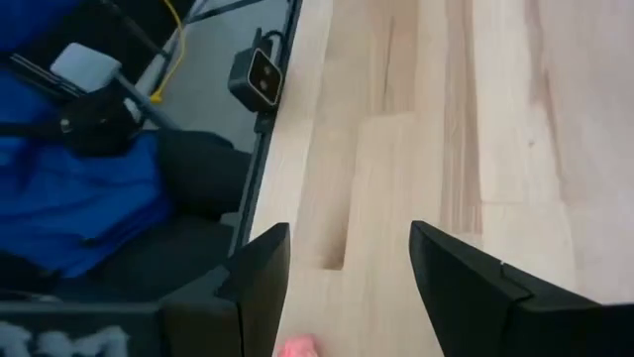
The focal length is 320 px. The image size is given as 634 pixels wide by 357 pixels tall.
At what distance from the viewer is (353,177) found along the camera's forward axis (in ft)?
0.853

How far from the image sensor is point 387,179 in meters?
0.246

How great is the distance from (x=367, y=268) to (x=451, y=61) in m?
0.181

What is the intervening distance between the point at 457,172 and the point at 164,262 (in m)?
0.527

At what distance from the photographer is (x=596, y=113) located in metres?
0.204

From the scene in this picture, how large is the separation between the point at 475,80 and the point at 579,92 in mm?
66

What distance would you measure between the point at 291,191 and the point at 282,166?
0.097 feet

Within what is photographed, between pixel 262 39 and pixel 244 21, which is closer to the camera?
pixel 262 39

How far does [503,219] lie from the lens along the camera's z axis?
202 millimetres

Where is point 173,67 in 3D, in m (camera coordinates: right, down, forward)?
(-0.937, -0.730, 2.069)

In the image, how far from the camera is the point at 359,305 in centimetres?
21.9

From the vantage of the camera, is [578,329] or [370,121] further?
[370,121]

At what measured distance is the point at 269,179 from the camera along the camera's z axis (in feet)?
0.968

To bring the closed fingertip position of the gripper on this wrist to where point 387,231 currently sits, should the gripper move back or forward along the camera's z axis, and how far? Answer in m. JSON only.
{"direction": "forward", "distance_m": 0.122}

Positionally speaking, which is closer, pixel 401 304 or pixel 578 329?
pixel 578 329

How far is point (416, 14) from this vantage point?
30.0cm

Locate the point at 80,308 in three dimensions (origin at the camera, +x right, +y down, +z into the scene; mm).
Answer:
(-26, 14, 35)

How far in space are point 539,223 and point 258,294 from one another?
0.633 feet

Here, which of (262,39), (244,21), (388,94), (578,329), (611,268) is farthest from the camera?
(244,21)

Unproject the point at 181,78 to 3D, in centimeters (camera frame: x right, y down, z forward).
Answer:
(-84.4, -62.9, 197.5)

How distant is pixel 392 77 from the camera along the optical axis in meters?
0.283

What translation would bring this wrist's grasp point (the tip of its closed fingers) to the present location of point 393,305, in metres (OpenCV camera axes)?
(0.039, 0.064, 0.100)

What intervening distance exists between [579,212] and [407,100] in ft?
0.464

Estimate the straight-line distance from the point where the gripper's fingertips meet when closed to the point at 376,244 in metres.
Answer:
0.128

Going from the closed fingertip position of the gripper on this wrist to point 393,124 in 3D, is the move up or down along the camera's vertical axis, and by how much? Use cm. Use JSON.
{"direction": "up", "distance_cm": 6.5}

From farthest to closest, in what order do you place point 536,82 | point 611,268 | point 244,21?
1. point 244,21
2. point 536,82
3. point 611,268

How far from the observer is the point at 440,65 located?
26.7 cm
